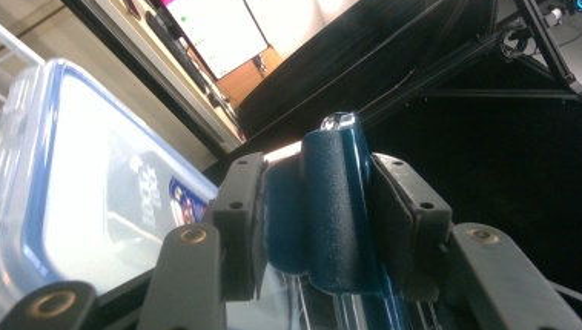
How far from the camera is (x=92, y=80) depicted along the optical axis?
0.525 ft

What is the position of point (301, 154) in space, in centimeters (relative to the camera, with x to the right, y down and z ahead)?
(0.3, -0.4, 10.9)

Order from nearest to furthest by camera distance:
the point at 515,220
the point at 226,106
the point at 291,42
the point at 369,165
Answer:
the point at 369,165 < the point at 515,220 < the point at 226,106 < the point at 291,42

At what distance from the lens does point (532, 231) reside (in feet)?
4.398

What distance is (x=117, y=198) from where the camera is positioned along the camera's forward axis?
129 mm

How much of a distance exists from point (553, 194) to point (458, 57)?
0.663 m

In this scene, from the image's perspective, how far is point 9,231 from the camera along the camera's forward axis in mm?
83

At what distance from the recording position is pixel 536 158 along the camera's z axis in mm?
1341

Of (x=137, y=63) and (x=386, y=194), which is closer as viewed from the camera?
(x=386, y=194)

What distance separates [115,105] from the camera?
17.1 cm

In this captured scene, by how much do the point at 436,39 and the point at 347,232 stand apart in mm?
1504

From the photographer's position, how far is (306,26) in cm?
364.7

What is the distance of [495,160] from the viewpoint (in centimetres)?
139.9

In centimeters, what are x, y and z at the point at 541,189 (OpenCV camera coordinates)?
(99.6, 9.7, 133.3)

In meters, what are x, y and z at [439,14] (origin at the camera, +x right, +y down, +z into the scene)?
(0.587, -0.594, 1.309)

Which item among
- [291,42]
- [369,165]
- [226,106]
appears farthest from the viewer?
[291,42]

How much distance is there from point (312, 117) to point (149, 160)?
1269mm

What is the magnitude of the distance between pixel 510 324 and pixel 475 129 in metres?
1.586

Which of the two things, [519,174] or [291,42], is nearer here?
[519,174]

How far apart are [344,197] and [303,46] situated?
6.713ft

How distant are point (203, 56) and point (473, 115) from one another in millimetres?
1323

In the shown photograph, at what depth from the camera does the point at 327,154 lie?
101mm

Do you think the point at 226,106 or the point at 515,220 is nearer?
the point at 515,220
